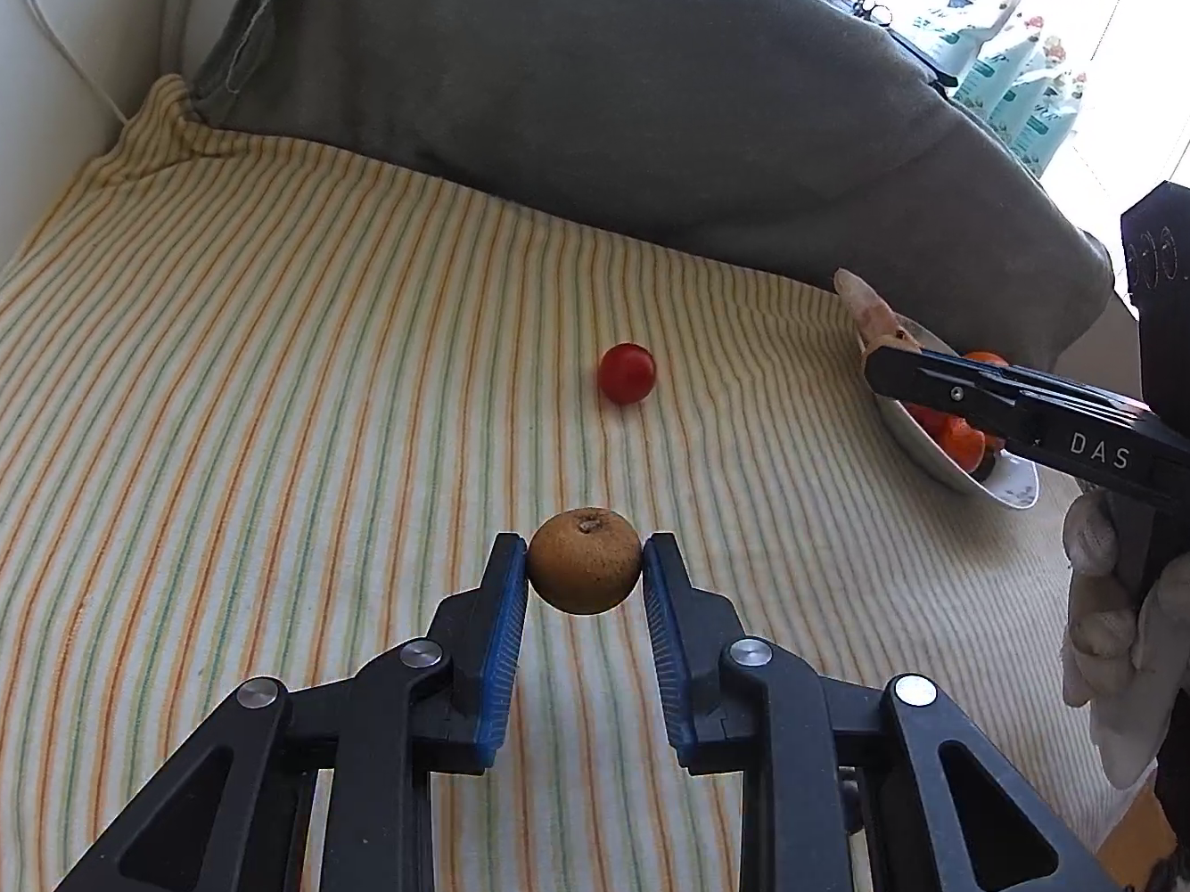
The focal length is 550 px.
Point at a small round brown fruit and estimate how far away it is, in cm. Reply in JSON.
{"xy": [584, 558], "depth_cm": 10.7}
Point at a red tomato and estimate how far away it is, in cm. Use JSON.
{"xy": [628, 369], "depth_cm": 22.2}
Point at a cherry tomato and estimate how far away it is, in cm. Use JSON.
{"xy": [964, 446], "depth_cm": 26.4}
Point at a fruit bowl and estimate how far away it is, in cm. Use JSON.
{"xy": [1014, 486], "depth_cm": 28.4}
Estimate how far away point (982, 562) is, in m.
0.25
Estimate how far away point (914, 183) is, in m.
0.31
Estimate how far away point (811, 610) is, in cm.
19.0
